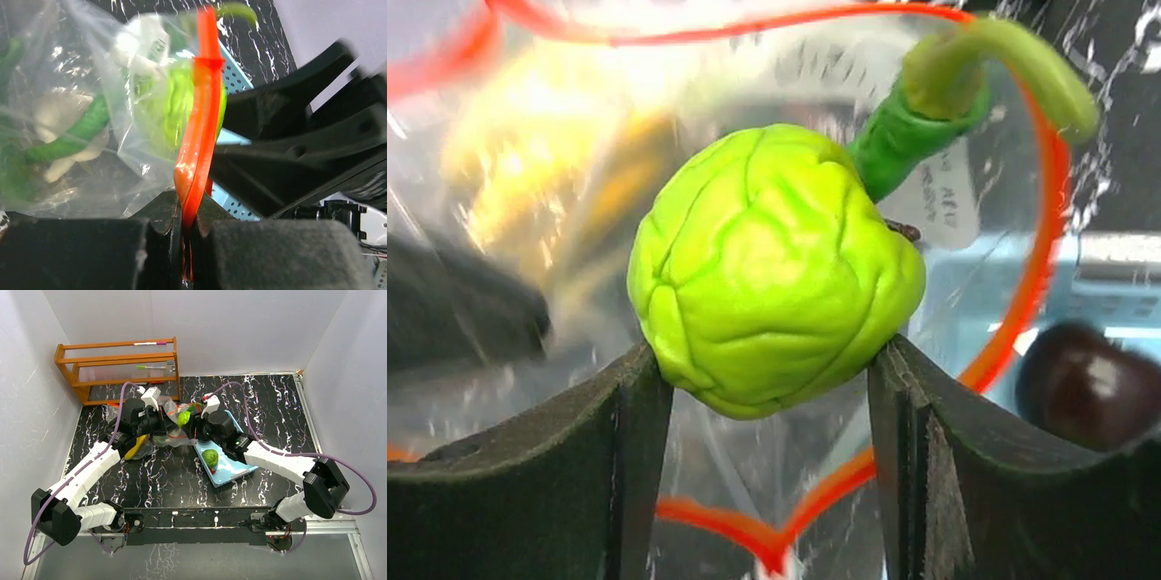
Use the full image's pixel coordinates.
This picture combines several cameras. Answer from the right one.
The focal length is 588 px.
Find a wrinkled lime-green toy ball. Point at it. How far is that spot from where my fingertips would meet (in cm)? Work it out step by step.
Where the fingertips would meet: at (776, 343), depth ≈ 14.9 cm
Wrinkled lime-green toy ball: at (771, 286), depth ≈ 11.1 cm
Ahead = object depth - fingertip depth = 11.1 - 14.9 = -3.8 cm
Right of the fingertips ≈ 0.1 cm
Down from the fingertips ≈ -1.5 cm
Straight-line distance = √(ahead² + right² + down²) = √((-3.8)² + 0.1² + (-1.5)²) = 4.1 cm
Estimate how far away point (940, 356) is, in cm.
31.2
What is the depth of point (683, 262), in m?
0.116
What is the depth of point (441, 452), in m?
0.073
